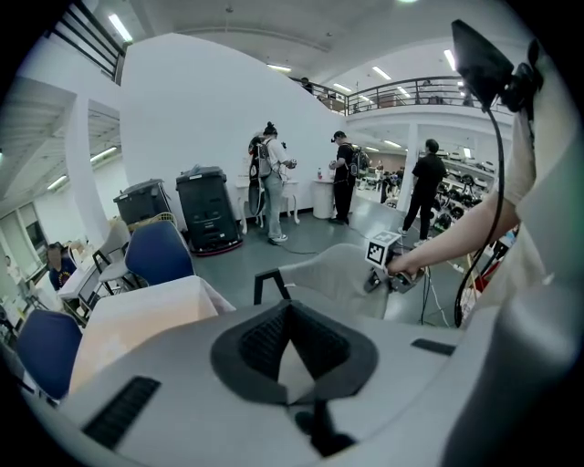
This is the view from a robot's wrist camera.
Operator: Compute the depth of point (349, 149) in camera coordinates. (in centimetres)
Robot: Looks like 182.0 centimetres.
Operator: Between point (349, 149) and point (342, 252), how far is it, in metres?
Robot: About 2.029 metres.
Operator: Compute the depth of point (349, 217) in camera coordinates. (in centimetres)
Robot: That's 273.4 centimetres.
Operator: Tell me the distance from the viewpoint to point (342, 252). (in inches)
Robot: The camera is 20.1 inches from point (342, 252).
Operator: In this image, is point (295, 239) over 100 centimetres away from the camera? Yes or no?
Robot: yes
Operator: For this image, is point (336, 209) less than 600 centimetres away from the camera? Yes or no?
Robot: yes
